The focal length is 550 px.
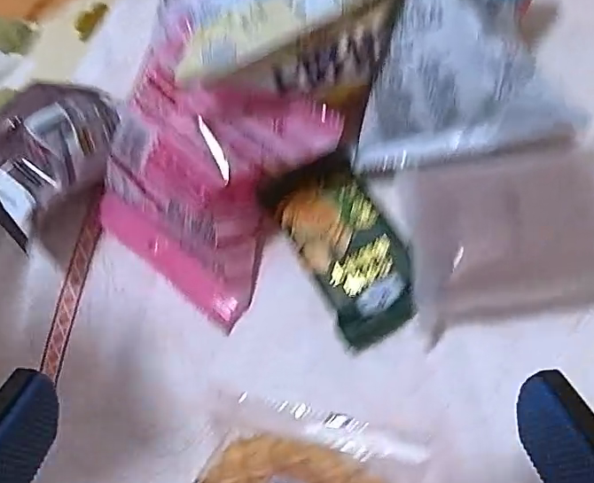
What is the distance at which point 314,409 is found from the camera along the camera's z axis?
247 millimetres

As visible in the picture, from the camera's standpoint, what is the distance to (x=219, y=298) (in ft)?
0.92

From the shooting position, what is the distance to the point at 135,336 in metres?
0.29

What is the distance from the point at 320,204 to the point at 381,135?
4.6 cm

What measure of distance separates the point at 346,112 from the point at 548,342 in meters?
0.15

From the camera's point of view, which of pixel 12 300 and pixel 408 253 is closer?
pixel 408 253

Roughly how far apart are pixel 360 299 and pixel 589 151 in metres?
0.13

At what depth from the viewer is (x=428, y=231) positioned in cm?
23.5

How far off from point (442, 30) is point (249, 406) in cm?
20.0

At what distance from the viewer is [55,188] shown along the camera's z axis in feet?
0.95

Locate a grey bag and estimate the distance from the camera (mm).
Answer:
(462, 78), 235 mm

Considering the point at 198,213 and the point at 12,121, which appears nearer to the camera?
the point at 198,213

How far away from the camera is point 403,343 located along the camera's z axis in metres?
0.24

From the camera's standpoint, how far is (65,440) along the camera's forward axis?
28.0 cm

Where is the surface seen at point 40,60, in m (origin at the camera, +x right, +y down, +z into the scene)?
(-0.379, -0.265, 0.708)

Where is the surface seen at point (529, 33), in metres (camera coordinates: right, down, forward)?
(0.139, -0.123, 0.286)

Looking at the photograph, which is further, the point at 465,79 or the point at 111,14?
the point at 111,14

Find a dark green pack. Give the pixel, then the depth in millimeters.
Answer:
[355, 246], 261 millimeters

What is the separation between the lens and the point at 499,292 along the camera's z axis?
0.718 ft
